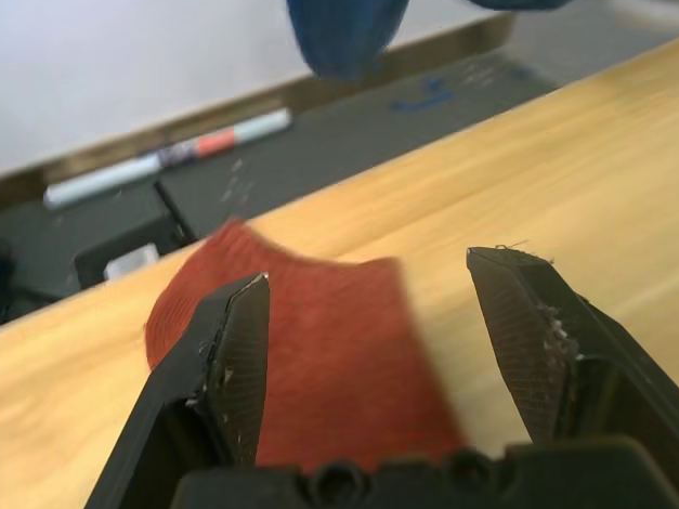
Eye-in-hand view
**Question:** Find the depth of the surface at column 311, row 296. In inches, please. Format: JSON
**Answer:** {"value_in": 7.6}

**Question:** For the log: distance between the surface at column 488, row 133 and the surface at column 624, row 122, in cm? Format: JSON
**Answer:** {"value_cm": 7.8}

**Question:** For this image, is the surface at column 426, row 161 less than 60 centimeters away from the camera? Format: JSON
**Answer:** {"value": true}

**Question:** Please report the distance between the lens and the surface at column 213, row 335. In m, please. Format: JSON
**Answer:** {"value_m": 0.074}

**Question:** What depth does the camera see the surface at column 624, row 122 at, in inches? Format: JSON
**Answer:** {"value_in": 9.6}

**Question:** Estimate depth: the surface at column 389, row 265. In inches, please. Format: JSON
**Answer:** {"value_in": 7.8}

